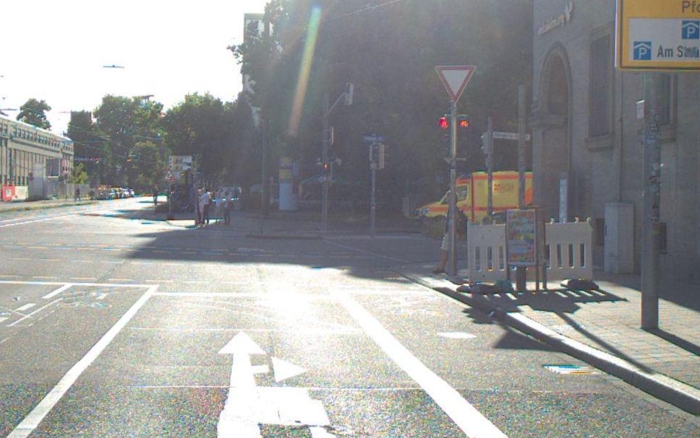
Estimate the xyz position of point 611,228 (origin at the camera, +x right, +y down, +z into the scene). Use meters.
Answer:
(5.10, 0.18, 23.19)

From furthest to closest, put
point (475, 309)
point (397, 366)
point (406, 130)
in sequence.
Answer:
point (406, 130), point (475, 309), point (397, 366)

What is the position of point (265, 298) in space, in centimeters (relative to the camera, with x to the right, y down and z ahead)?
(-131, 117, 1800)

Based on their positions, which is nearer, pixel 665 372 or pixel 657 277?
pixel 665 372

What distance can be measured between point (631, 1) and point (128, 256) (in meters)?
17.5

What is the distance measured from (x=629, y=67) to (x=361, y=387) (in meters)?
5.82

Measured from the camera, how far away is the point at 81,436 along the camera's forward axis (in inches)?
289

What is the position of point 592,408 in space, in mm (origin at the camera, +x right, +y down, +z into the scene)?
(1868, 1388, 9151)

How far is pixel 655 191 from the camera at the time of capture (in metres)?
21.8

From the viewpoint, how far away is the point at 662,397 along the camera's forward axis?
982 cm

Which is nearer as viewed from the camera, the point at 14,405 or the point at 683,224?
the point at 14,405

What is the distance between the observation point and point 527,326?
14.8 m

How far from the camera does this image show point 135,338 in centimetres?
1235

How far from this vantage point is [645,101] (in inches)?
873

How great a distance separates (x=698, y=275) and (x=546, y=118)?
1041cm

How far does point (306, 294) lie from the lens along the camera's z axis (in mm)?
18718

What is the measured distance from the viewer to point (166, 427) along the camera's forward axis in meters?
7.75

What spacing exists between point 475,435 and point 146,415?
227 centimetres

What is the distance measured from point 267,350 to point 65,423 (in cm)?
430

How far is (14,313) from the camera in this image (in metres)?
14.6

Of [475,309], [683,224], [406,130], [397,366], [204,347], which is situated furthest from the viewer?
[406,130]

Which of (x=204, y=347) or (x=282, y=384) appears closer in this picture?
(x=282, y=384)

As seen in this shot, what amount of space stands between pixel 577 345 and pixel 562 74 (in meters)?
17.5
